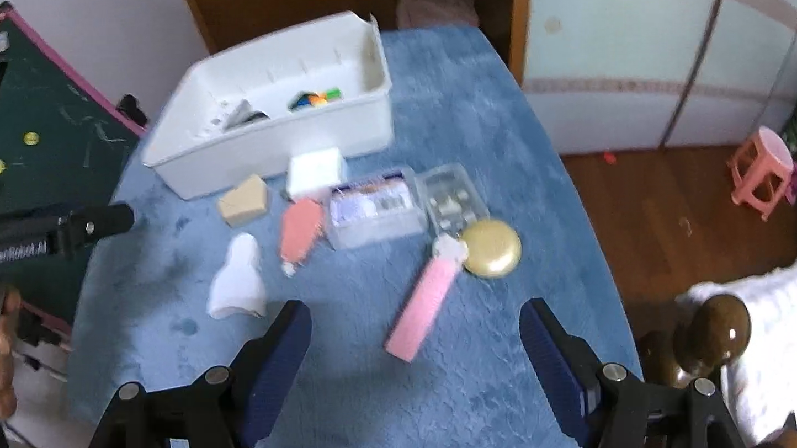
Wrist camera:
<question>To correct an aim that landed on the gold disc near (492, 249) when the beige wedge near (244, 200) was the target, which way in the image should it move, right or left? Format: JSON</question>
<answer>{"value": "left"}</answer>
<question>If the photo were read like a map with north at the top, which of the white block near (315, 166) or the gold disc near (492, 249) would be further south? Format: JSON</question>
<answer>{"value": "the gold disc"}</answer>
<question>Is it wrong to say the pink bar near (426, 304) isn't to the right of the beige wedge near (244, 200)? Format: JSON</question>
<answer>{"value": "yes"}</answer>
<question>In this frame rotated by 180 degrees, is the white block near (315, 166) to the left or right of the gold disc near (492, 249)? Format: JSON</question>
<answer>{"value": "right"}</answer>
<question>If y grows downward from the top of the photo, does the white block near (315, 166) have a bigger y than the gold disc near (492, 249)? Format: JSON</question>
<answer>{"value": "no"}</answer>
